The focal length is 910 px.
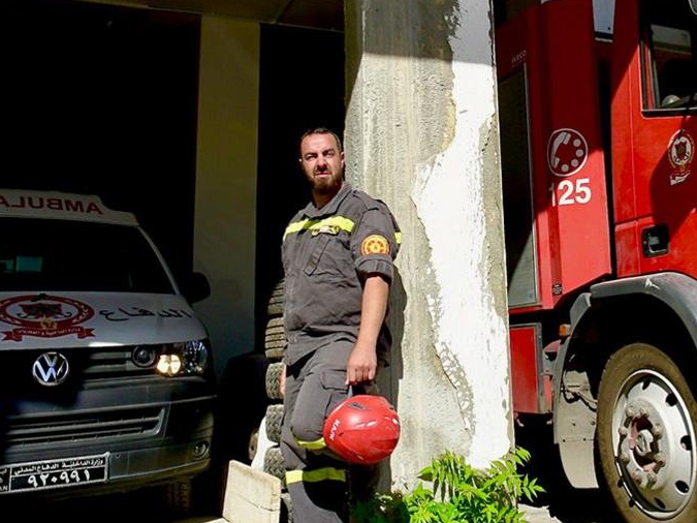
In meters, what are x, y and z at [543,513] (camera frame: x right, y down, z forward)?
(1.13, 1.44, 5.27)

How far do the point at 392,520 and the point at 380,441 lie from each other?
1.88 ft

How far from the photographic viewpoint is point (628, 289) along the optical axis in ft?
13.5

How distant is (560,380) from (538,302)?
1.61 ft

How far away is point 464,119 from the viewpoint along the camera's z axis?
13.7 feet

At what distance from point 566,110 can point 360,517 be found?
2401mm

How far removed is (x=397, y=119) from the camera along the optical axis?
409 cm

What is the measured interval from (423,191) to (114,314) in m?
2.33

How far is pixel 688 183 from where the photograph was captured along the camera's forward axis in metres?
4.01

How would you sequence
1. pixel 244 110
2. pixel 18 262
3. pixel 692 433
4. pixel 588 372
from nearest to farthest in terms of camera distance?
1. pixel 692 433
2. pixel 588 372
3. pixel 18 262
4. pixel 244 110

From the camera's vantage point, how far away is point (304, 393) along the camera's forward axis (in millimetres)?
3602

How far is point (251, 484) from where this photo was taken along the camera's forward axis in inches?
205

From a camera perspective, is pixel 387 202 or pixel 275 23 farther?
pixel 275 23

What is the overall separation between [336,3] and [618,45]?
5.18 m

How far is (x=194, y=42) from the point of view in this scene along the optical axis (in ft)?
32.9

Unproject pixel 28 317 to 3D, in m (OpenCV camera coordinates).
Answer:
(-1.69, 0.28, 5.33)

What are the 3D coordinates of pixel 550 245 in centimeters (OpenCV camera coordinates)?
(110, -8, 486)

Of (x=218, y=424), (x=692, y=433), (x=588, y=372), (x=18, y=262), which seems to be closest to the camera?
(x=692, y=433)

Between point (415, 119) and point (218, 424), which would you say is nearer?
point (415, 119)

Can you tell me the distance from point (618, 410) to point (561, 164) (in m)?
1.36

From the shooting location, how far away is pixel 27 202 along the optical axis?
6434 millimetres

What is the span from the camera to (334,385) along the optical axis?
3580 mm

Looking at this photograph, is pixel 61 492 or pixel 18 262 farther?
pixel 18 262
